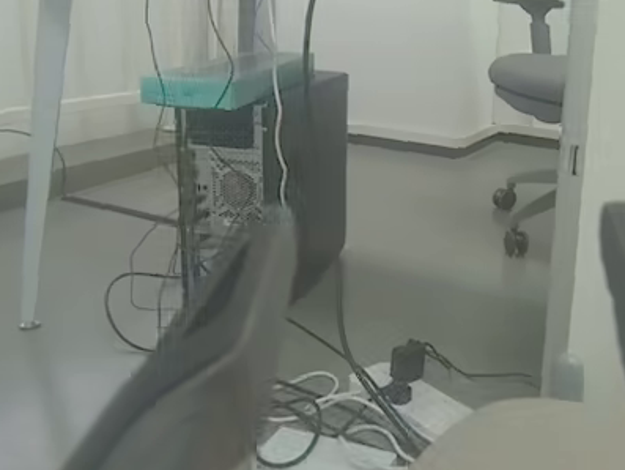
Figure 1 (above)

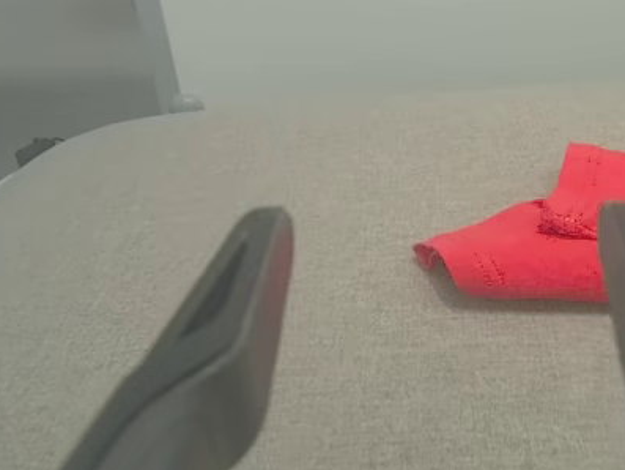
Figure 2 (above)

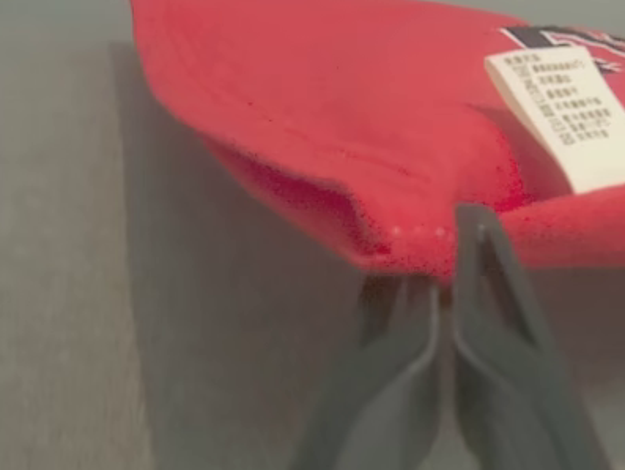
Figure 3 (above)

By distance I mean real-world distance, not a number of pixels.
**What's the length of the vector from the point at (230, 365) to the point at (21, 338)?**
5 centimetres.

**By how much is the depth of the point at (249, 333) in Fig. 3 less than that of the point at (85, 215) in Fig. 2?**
24 centimetres.

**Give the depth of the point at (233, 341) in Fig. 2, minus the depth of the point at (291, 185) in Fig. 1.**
-167 centimetres.

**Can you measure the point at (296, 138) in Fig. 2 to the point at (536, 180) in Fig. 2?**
17 centimetres.

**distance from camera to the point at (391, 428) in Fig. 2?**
29 centimetres.

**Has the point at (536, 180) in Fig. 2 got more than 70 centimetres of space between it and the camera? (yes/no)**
No.

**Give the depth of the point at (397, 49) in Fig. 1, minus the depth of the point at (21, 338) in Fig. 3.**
299 centimetres.

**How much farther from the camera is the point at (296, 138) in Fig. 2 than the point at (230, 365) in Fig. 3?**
28 centimetres.

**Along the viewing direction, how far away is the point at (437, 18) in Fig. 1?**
307 centimetres.

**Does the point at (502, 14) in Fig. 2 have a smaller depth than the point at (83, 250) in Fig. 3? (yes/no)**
No.

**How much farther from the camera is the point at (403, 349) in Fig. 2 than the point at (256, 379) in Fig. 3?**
9 centimetres.

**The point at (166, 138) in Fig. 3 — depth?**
30 centimetres.

